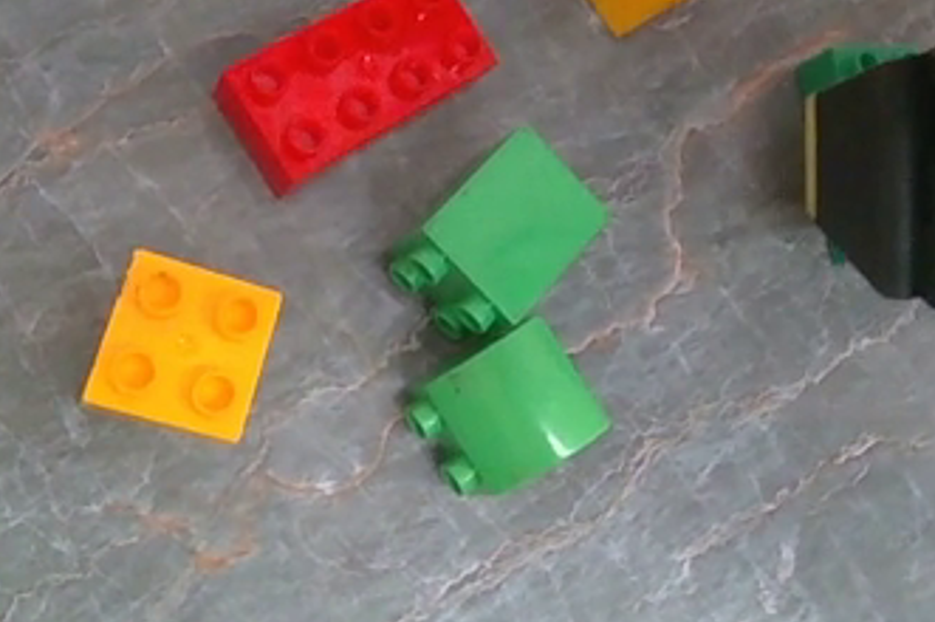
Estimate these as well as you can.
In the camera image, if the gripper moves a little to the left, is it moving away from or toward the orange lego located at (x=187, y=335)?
toward
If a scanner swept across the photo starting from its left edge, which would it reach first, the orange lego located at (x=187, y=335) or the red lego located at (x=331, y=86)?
the orange lego
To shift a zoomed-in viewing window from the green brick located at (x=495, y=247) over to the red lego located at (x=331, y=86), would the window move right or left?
left
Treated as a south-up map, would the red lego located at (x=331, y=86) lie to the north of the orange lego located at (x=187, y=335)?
no
